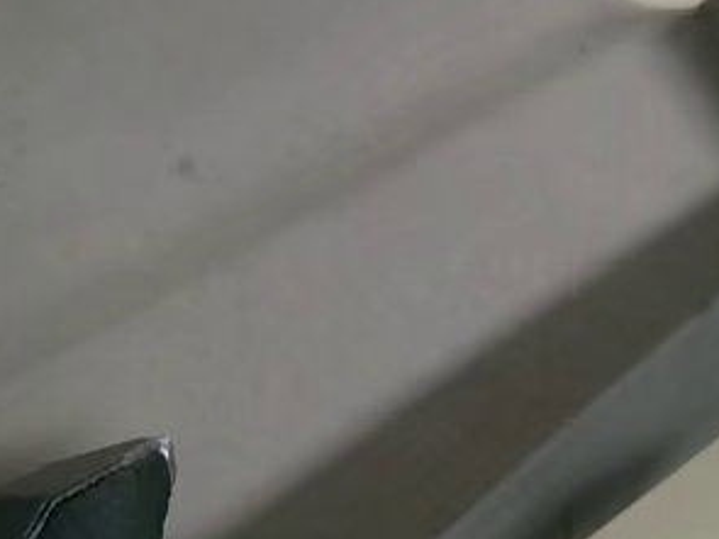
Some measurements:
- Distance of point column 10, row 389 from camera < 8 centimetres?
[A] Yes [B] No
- B
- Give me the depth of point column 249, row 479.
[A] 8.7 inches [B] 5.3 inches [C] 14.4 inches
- B
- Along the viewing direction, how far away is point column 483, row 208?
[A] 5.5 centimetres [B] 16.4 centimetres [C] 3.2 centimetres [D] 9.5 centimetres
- B
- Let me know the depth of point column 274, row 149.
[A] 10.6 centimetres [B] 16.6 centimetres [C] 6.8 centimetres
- B
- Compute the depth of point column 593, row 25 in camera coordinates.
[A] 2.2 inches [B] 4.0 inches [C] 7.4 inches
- C
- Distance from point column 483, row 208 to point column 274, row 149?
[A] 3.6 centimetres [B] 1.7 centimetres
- A
